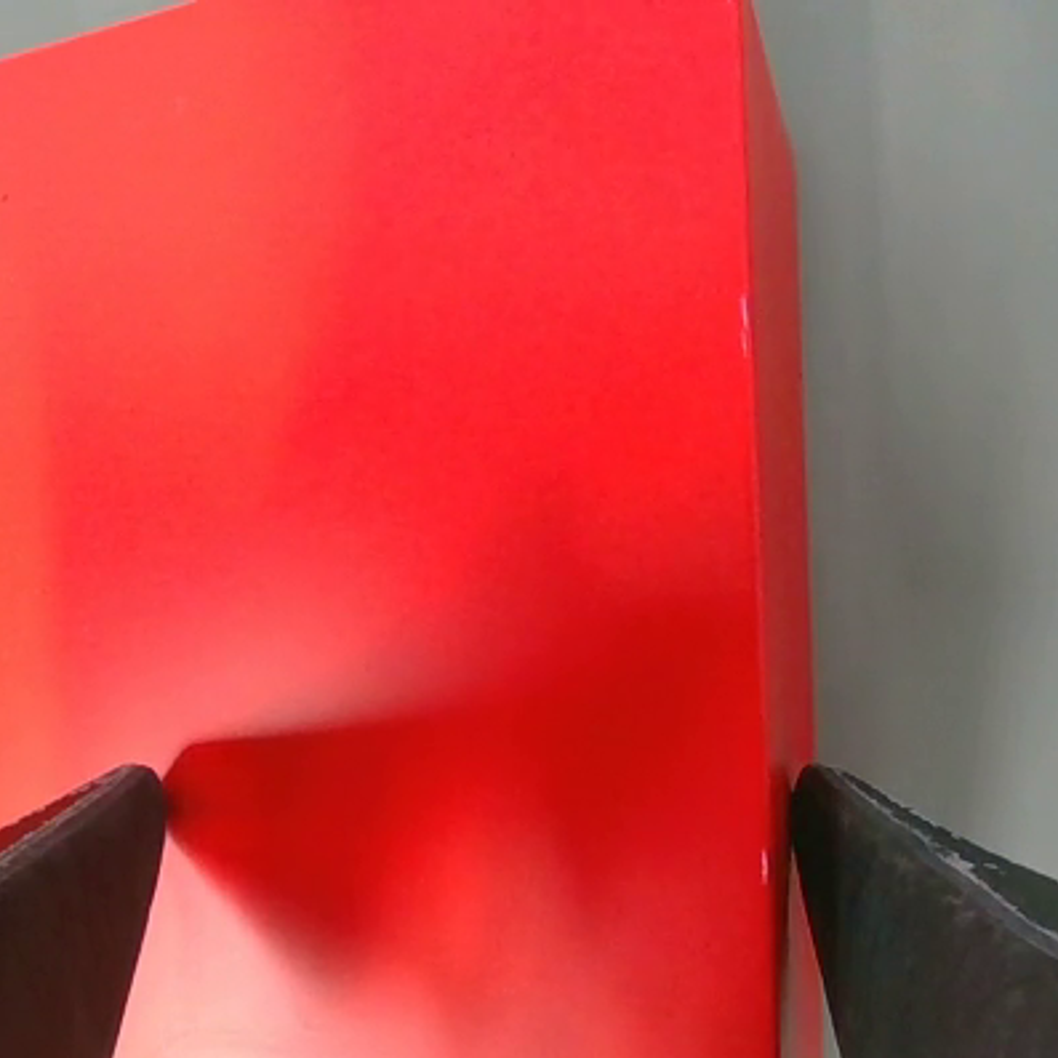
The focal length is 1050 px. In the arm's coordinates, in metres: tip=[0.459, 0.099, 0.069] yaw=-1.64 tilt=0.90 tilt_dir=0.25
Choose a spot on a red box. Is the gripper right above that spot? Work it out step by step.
Red box: pixel (318, 401)
Where the gripper would land: (478, 790)
Gap right in the picture ≈ -0.016 m
Gap up in the picture ≈ 0.053 m
Picture right, in the arm's axes = (cos(yaw), sin(yaw)) = (cos(-1.64), sin(-1.64)) = (-0.069, -0.998)
Picture up, in the arm's axes = (-sin(yaw), cos(yaw)) = (0.998, -0.069)
Move = gap right × picture right + gap up × picture up = -0.016 × (-0.069, -0.998) + 0.053 × (0.998, -0.069) = (0.054, 0.012) m
New position = tip + move = (0.459, 0.099) + (0.054, 0.012) = (0.513, 0.111) m
Distance to move = √(0.054² + 0.012²) = 0.055 m
Lined up (within 0.02 m)? 0.055 ≥ 0.02, so no
